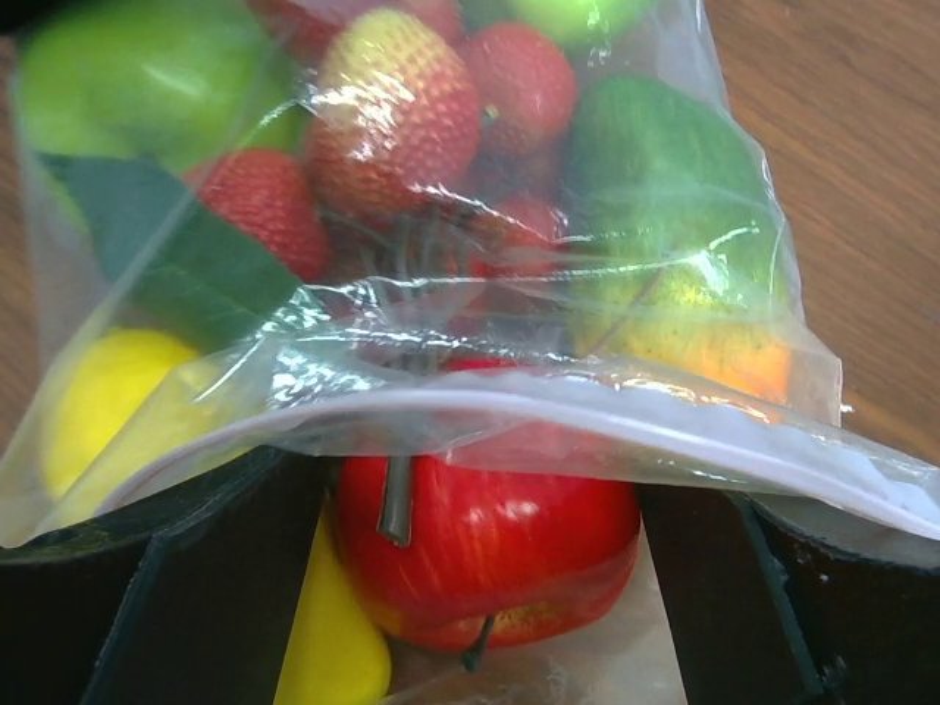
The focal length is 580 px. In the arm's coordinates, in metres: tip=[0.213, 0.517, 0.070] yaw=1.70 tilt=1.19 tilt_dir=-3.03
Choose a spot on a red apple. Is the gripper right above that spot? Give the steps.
Red apple: at (492, 545)
Spot straight below the gripper: (476, 431)
Gap right in the picture: about 0.002 m
Gap up in the picture: about -0.029 m
Picture right, in the arm's axes = (cos(yaw), sin(yaw)) = (cos(1.70), sin(1.70)) = (-0.129, 0.992)
Picture up, in the arm's axes = (-sin(yaw), cos(yaw)) = (-0.992, -0.129)
Move = gap right * picture right + gap up * picture up = 0.002 * (-0.129, 0.992) + (-0.029) * (-0.992, -0.129) = (0.029, 0.006) m
New position = tip + move = (0.213, 0.517) + (0.029, 0.006) = (0.242, 0.523) m
Distance to move = sqrt(0.029^2 + 0.006^2) = 0.030 m
Lined up (within 0.02 m)? 0.030 >= 0.02, so no
